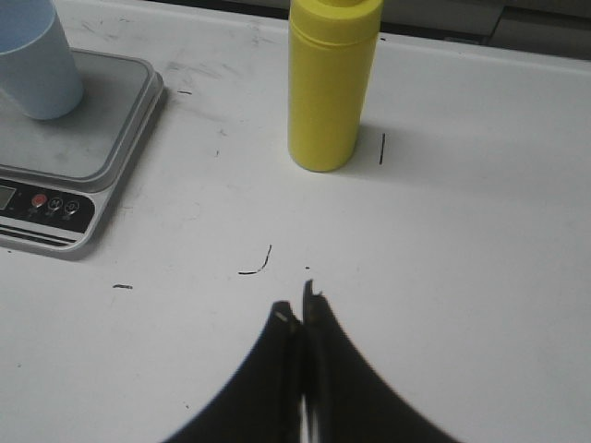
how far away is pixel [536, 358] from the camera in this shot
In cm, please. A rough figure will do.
It's 34 centimetres away.
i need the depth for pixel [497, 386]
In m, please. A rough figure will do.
The camera is 0.33 metres from pixel [497, 386].
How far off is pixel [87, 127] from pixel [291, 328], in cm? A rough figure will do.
Around 36 centimetres.
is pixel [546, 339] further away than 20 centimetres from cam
yes
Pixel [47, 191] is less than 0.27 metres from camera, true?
no
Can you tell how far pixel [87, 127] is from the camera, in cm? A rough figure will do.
It's 39 centimetres away.
